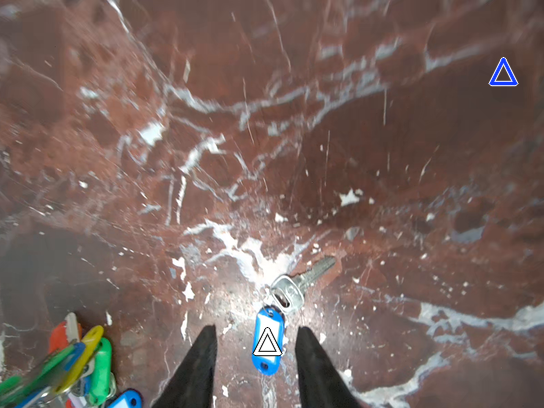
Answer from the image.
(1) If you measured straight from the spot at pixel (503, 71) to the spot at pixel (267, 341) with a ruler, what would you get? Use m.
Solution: Roughly 0.226 meters.
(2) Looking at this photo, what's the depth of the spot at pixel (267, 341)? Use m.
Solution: Roughly 0.177 meters.
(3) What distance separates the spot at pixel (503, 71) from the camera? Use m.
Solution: Roughly 0.151 meters.
